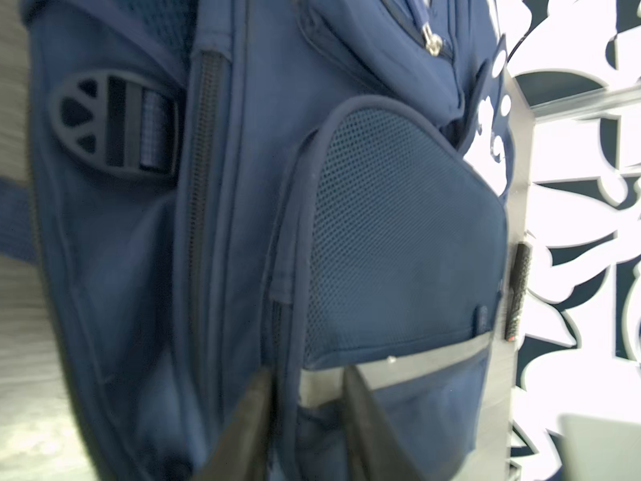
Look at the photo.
Need the closer of the spot at pixel (x=19, y=104) and the spot at pixel (x=617, y=417) to the camera. Use a full sentence.
Answer: Looking at the spot at pixel (x=19, y=104) and the spot at pixel (x=617, y=417), the camera sits closer to the spot at pixel (x=19, y=104).
Please compare the spot at pixel (x=435, y=270) and the spot at pixel (x=374, y=376) and say which is nearer to the camera. Use a full sentence.
Answer: Checking the spot at pixel (x=435, y=270) against the spot at pixel (x=374, y=376), the one with less depth is the spot at pixel (x=374, y=376).
Measure the spot at pixel (x=435, y=270) to the spot at pixel (x=617, y=417), straight line. Use a full sentence.
Answer: Between the spot at pixel (x=435, y=270) and the spot at pixel (x=617, y=417), the distance is 0.659 m.
Which is the closer of the two, the spot at pixel (x=539, y=394) or the spot at pixel (x=365, y=170)? Use a full sentence.
Answer: The spot at pixel (x=539, y=394) and the spot at pixel (x=365, y=170) differ in depth, and the closer of them is the spot at pixel (x=365, y=170).
Along the viewing direction, how far away is the spot at pixel (x=543, y=378)? Use a full sentence.
Answer: From the lens, the spot at pixel (x=543, y=378) is about 0.606 m away.
